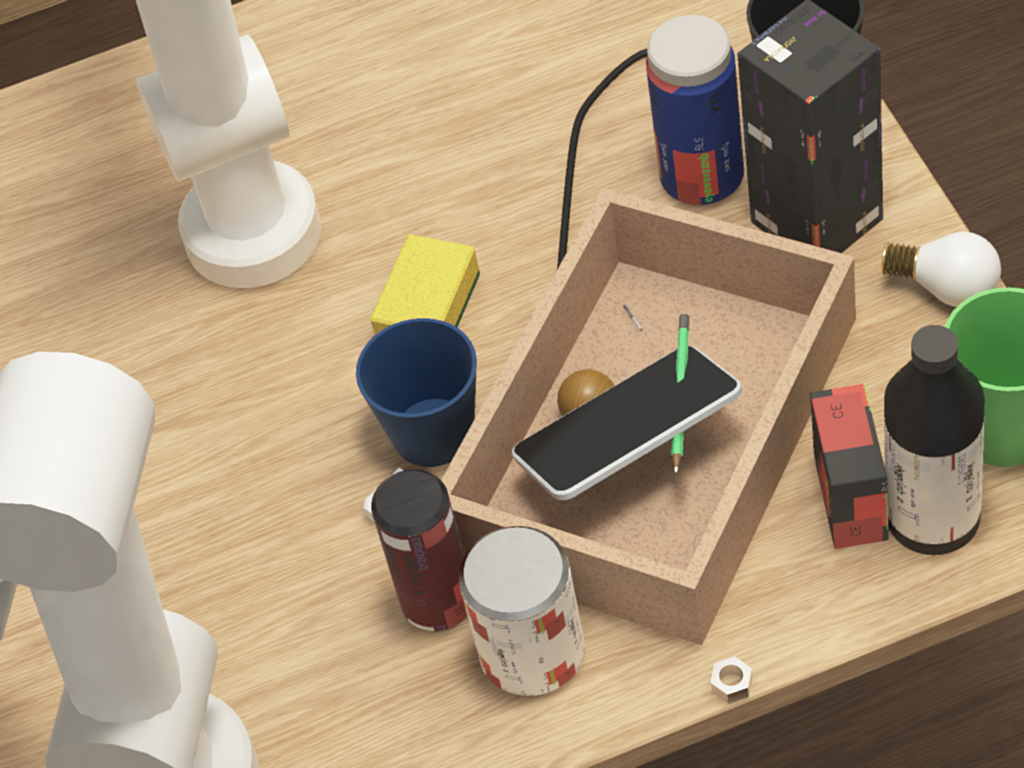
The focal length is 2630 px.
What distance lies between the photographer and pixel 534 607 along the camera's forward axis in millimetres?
1726

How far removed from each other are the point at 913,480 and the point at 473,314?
405 mm

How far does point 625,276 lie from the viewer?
2.014 m

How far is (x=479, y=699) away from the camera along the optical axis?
181.7 cm

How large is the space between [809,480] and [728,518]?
121mm

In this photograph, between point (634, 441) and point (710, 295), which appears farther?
point (710, 295)

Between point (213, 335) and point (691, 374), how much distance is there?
39.1 cm

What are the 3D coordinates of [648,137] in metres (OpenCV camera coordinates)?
(0.109, -0.197, 2.097)

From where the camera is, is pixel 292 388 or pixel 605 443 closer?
pixel 605 443

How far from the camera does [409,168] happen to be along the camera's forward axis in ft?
6.921

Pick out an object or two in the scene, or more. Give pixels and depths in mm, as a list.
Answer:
- cup [421, 383]: 1955 mm
- jar [695, 109]: 1953 mm

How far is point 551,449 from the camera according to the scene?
1.863 m

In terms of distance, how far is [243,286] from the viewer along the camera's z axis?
6.731 feet

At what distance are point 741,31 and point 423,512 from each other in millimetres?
601

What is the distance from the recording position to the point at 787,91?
1.855 m

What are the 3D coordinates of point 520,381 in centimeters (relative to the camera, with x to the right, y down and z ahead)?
(0.6, -0.2, 189.6)

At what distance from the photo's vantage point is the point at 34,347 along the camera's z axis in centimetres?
205.0

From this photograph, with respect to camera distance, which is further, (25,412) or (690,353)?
(690,353)
